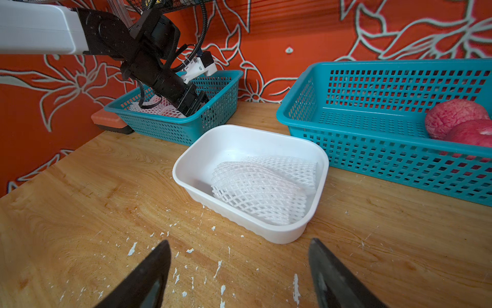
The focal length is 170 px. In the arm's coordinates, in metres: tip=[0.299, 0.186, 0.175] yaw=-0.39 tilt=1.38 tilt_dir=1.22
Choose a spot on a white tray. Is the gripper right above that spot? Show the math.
White tray: at (229, 142)
Where the gripper would land: below the image
Offset right in the image ≈ -0.052 m
Offset up in the image ≈ 0.285 m
Image right, in the arm's axes = (cos(yaw), sin(yaw)) = (cos(-0.39), sin(-0.39)) = (0.925, -0.380)
Image up, in the arm's axes = (-sin(yaw), cos(yaw)) = (0.380, 0.925)
Move = offset right × image right + offset up × image up = -0.052 × (0.925, -0.380) + 0.285 × (0.380, 0.925) = (0.060, 0.283) m
New position = tip + move = (0.299, 0.186) + (0.060, 0.283) = (0.359, 0.469) m
Distance to move = √(0.060² + 0.283²) = 0.289 m
Lined up (within 0.02 m)? 0.289 ≥ 0.02, so no
